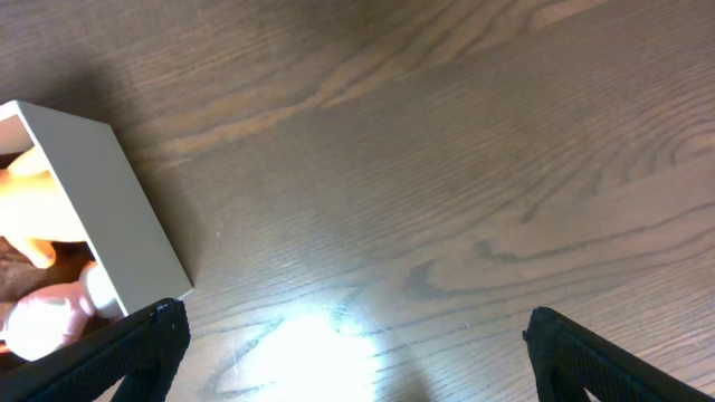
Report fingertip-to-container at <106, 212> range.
~28.1 cm
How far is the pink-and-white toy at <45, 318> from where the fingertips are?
~31.4 cm
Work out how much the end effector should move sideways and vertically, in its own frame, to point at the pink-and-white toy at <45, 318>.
left by 24.5 cm / down by 13.2 cm
